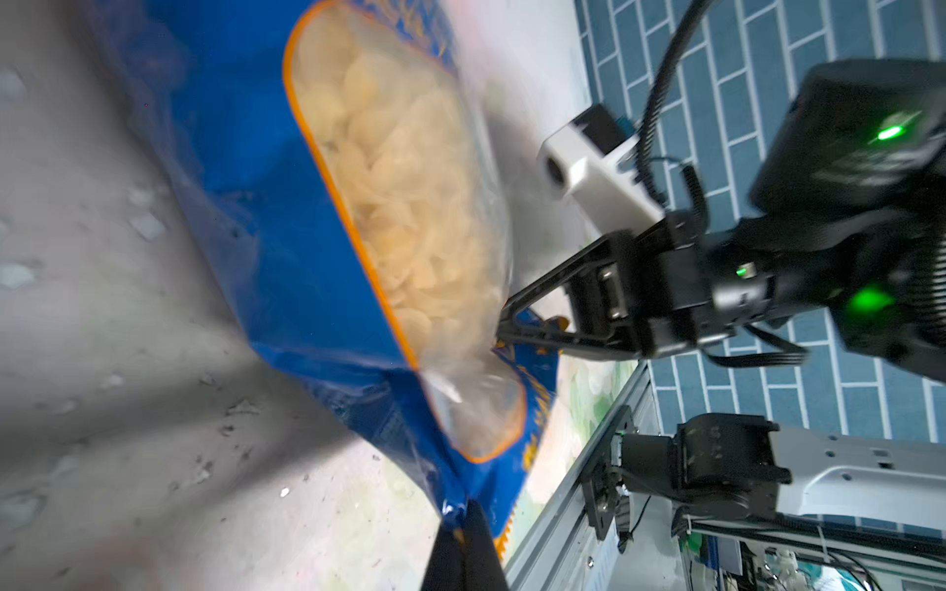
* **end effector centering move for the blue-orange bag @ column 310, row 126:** 3.3 cm to the left, 9.1 cm up.
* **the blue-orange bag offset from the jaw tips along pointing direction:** 2.6 cm.
